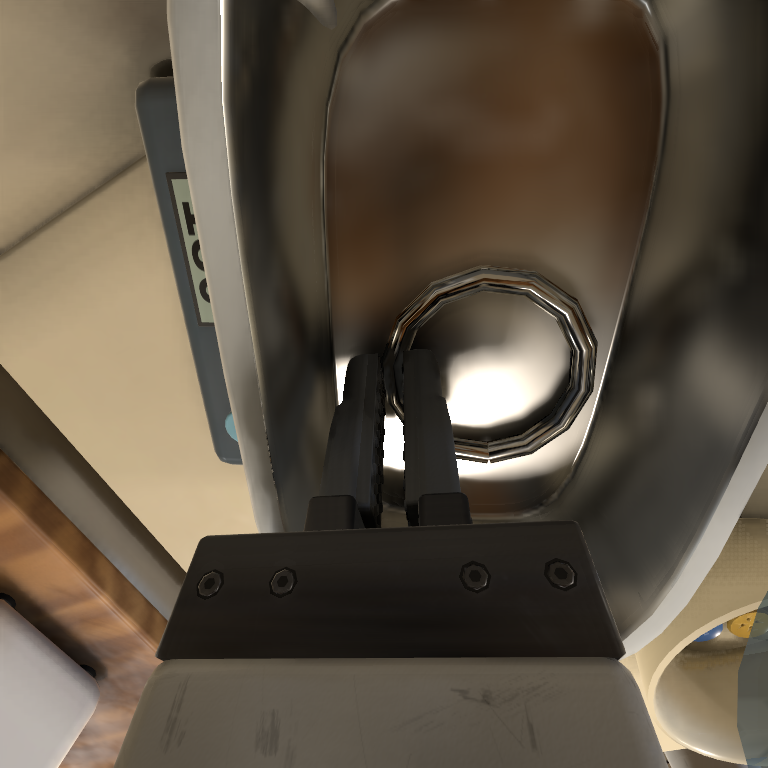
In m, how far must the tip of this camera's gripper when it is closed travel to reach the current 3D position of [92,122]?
0.132

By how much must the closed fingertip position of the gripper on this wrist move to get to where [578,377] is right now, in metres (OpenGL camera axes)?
(0.058, -0.003, 0.009)

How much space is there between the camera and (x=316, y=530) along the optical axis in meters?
0.078

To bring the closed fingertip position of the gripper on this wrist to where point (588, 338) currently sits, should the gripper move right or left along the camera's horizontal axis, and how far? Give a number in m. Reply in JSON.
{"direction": "right", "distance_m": 0.058}

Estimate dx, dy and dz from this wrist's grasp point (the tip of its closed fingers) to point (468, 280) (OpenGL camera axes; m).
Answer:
(0.022, 0.026, 0.017)

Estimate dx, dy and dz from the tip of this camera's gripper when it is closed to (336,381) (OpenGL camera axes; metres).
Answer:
(-0.021, -0.004, -0.011)

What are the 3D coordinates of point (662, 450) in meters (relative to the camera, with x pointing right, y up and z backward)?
(0.075, -0.018, -0.104)

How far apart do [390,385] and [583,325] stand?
0.203ft

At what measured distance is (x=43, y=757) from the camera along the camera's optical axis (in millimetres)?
235

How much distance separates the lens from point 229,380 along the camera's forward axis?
8.6 centimetres

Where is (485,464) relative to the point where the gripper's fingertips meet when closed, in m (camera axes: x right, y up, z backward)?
(0.036, -0.036, -0.020)

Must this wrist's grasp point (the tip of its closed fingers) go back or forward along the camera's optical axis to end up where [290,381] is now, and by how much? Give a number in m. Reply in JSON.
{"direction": "back", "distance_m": 0.031}

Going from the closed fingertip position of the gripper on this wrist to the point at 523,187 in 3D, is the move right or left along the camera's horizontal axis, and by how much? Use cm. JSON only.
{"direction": "right", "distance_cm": 3.6}

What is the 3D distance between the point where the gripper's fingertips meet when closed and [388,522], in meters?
0.067

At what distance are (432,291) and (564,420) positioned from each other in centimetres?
6.1

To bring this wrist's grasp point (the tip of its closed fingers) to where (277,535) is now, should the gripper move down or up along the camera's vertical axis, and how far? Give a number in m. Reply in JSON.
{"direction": "down", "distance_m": 0.032}

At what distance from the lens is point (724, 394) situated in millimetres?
84

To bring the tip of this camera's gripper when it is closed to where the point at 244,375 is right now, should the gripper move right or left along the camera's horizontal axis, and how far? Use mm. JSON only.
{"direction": "left", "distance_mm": 34}

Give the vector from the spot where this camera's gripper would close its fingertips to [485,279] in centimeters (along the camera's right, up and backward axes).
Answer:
(2.6, 2.6, 1.8)

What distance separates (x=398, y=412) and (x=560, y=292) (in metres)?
0.063
